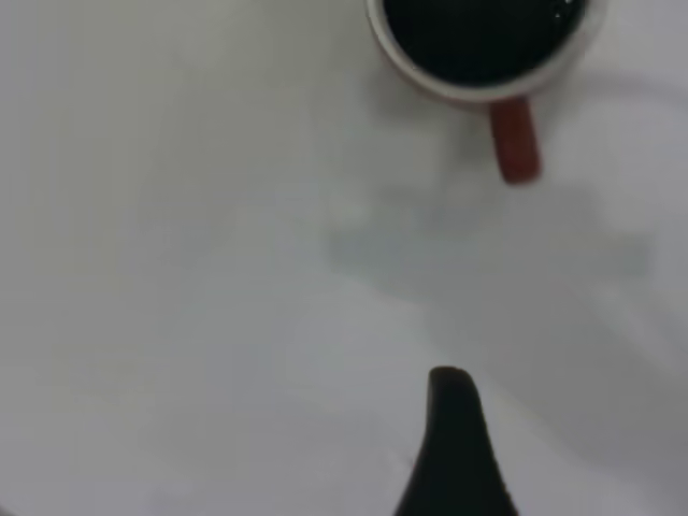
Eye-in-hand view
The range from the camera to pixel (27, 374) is 17.7 in.
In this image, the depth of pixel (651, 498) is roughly 14.7 in.
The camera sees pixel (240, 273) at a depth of 15.5 in.
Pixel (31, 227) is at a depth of 16.4 in.
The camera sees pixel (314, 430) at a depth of 16.2 in.
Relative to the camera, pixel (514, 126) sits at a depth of 11.6 in.
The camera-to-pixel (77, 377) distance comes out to 17.4 in.
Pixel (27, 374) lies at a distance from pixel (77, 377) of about 1.5 in.
